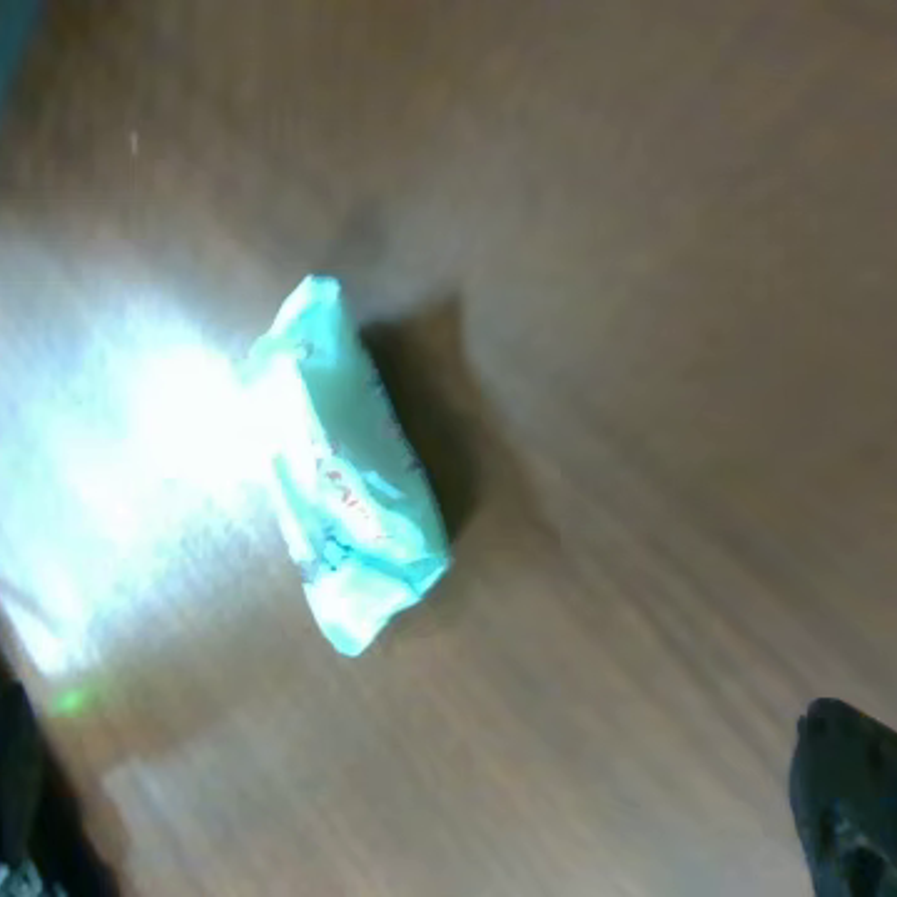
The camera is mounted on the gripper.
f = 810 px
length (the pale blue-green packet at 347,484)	5 inches.
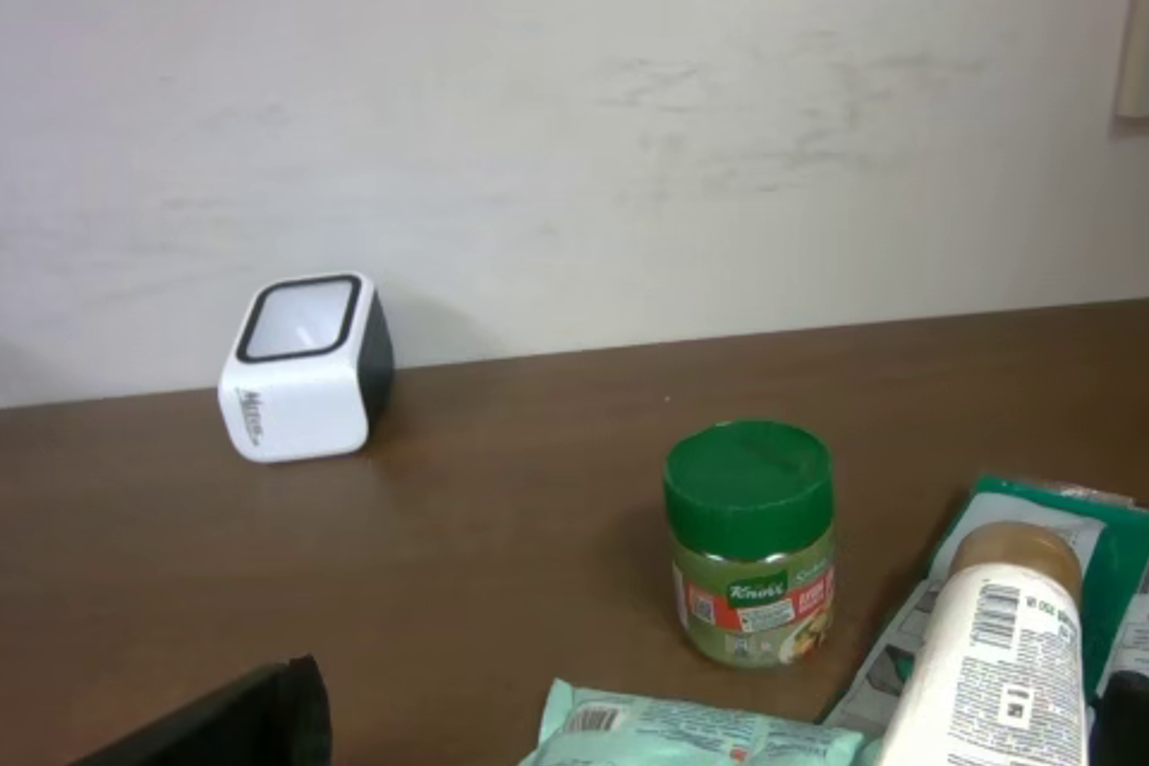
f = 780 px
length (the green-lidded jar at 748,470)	4 inches.
